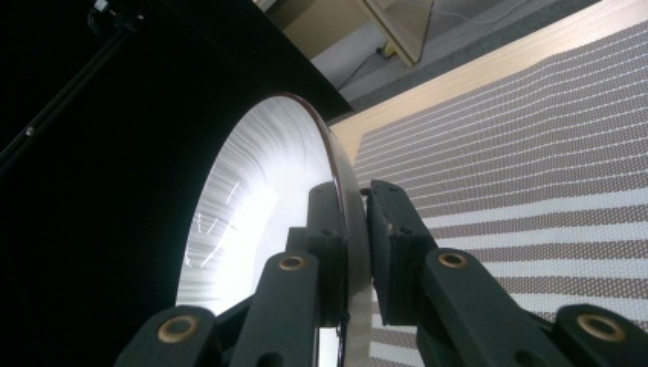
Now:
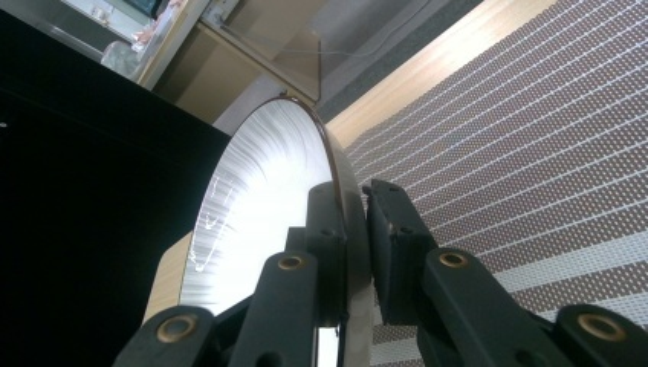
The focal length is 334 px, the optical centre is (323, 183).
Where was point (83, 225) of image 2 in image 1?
[181, 122]
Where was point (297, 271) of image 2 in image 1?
on the gripper
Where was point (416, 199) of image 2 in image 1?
[611, 116]
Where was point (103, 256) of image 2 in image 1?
[191, 153]
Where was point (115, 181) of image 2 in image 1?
[214, 90]
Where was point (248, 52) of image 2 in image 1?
out of view
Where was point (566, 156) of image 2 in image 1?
out of view
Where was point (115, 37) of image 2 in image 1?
out of view
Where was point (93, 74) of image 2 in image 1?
out of view
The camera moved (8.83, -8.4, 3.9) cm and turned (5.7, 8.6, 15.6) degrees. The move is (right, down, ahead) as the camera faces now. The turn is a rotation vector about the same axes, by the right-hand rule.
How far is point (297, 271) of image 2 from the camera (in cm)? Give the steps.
In image 1: it moves with the camera, so can't triangulate
Depth: about 6.7 cm
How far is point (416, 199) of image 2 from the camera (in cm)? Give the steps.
In image 1: (611, 116)
Lens distortion: small
Without the rotation = (611, 116) rotated by (-5.7, -8.6, -15.6) degrees = (508, 95)
Shift in y = 95 - 199 = -104 px
Pixels from centre = 95 - 183 = -88 px
Depth = (focal length * move down - pixels from centre * move ahead) / shift = (334 * (-8.4) - (-88) * 3.9) / (-104) = (-2805.6 - (-343.2)) / (-104) = -2462.4 / (-104) = 23.7 cm
